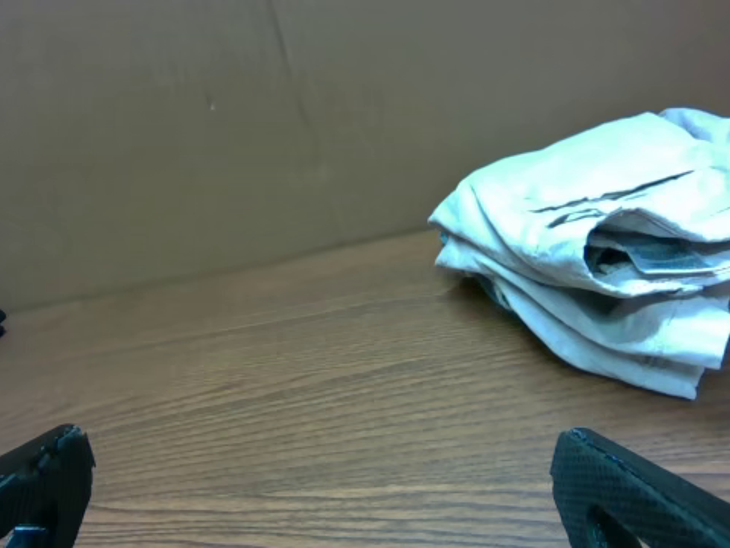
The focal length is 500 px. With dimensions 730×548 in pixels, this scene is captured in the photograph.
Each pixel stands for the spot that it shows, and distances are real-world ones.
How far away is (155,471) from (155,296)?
35.1cm

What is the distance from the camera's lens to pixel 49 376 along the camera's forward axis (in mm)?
534

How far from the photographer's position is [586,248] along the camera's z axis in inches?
12.00

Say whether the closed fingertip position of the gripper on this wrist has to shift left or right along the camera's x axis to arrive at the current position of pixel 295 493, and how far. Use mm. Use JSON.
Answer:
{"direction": "left", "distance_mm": 37}

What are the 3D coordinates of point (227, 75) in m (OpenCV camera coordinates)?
(-0.153, -0.220, 0.533)

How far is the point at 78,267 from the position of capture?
2.262 ft

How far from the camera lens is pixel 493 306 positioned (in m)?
0.45

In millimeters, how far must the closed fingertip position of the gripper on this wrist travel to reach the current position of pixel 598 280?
228

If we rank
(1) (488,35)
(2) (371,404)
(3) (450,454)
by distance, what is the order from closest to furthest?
1. (3) (450,454)
2. (2) (371,404)
3. (1) (488,35)

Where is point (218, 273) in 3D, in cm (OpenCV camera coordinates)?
(-20.8, -0.1, 68.1)

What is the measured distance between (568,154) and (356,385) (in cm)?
27.8

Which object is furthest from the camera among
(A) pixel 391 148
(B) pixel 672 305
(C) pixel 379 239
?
(C) pixel 379 239

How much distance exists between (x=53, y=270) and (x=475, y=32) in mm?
651

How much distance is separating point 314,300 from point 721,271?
0.36 meters

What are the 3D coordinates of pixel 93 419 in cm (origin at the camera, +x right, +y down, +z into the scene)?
(-25.4, 13.6, 43.9)

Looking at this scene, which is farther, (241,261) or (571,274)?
(241,261)

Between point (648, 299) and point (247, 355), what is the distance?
0.34 meters

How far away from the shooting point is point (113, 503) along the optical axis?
1.128ft

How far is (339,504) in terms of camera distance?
0.30 m

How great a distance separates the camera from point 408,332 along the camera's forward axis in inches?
17.58

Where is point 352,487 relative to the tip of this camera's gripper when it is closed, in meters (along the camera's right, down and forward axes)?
(0.000, 0.101, 0.218)

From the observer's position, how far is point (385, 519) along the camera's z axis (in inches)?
11.31

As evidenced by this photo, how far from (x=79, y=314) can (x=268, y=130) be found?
388mm

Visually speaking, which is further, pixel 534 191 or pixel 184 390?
pixel 184 390

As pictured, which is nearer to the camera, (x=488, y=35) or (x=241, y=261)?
(x=488, y=35)

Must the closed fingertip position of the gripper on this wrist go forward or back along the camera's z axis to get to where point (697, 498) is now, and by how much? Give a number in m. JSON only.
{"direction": "back", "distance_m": 0.026}

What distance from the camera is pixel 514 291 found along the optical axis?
36.4cm
